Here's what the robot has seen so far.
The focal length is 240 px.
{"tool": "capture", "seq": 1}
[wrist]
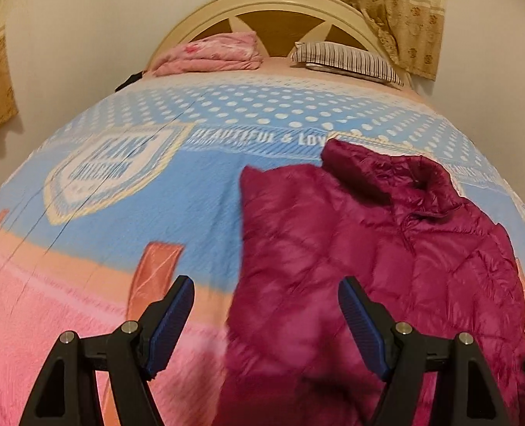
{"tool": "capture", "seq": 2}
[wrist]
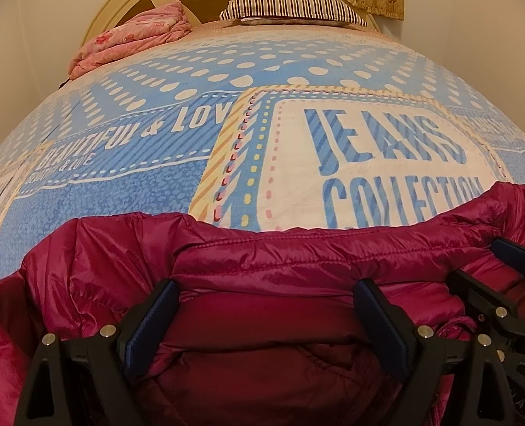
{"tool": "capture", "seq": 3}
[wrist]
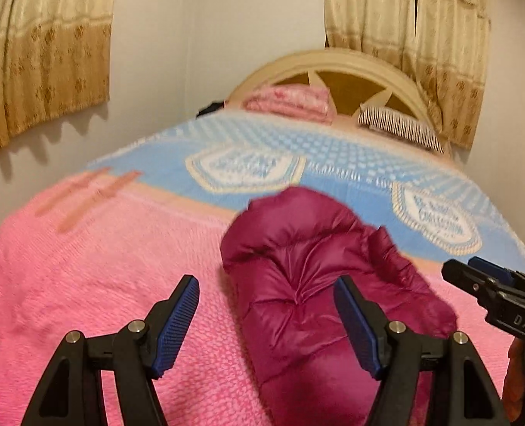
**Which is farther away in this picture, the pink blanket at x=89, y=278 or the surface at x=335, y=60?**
surface at x=335, y=60

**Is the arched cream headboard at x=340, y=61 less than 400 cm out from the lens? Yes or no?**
yes

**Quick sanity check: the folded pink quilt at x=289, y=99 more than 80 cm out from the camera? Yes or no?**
yes

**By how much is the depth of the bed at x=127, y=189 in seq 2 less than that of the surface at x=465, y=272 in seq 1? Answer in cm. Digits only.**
4.7

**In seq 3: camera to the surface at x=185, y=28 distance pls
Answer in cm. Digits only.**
158.4

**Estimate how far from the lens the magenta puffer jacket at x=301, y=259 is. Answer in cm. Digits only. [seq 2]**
9.9

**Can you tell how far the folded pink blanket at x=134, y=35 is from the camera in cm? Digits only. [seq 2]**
66.3

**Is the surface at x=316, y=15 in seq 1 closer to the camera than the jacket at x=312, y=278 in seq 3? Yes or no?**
no

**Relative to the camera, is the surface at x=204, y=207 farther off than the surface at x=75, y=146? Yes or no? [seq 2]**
no

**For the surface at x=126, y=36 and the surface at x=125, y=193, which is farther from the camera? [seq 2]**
surface at x=126, y=36

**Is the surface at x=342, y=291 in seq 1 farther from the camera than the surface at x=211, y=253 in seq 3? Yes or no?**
no

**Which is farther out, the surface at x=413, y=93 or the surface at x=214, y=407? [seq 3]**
surface at x=413, y=93

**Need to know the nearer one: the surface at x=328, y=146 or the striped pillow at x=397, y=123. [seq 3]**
surface at x=328, y=146

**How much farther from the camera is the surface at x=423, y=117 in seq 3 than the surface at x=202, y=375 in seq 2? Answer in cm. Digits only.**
136.8

